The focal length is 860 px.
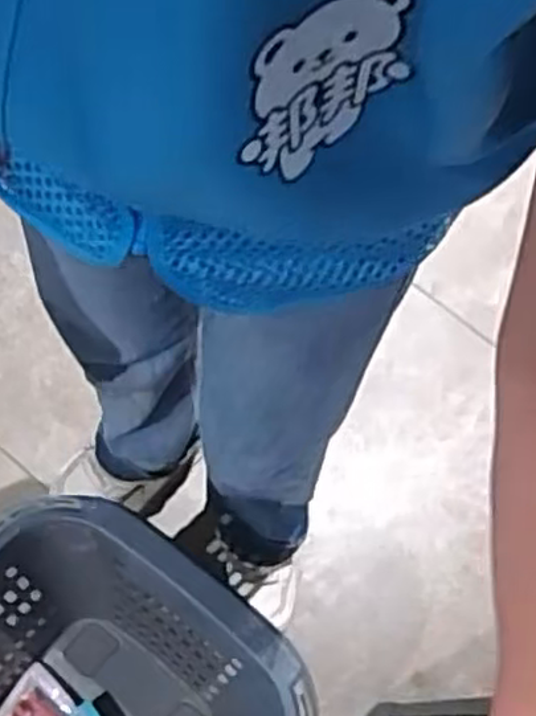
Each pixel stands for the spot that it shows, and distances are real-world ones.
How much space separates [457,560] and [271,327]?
2.516 ft

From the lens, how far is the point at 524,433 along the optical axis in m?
0.352

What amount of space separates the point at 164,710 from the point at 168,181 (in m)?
0.925

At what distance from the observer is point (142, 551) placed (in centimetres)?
75.0

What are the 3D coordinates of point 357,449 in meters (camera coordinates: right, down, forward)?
(0.128, 0.137, 1.277)

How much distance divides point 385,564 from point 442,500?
127 mm

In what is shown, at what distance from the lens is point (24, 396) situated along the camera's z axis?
1.276m

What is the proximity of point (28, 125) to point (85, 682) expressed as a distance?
94.0cm

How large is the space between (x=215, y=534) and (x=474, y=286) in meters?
0.567

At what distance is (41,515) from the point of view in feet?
2.488

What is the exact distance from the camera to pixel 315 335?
59.9 cm

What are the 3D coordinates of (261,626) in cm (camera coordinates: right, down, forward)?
(-0.4, 23.9, 74.5)

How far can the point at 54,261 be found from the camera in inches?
26.63

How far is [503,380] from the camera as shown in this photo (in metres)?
0.359

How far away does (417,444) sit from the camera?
4.237 feet

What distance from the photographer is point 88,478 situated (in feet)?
3.816

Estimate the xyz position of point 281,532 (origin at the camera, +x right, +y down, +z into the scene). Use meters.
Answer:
(0.017, 0.225, 1.096)
